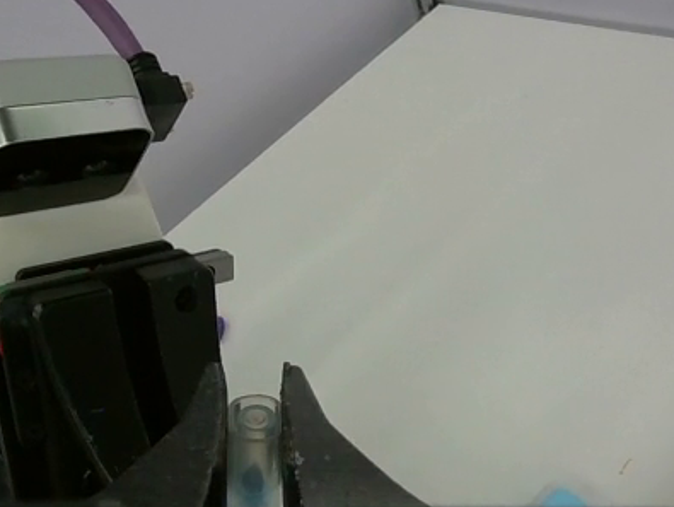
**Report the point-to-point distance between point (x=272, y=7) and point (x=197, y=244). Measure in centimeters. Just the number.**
30.8

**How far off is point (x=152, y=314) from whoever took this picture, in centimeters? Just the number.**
18.3

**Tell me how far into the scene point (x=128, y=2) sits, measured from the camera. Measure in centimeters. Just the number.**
69.9

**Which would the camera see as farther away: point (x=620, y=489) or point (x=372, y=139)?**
point (x=372, y=139)

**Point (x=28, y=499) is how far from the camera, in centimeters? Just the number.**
19.4

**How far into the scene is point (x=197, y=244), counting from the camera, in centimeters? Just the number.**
71.9

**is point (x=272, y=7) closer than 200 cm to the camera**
yes

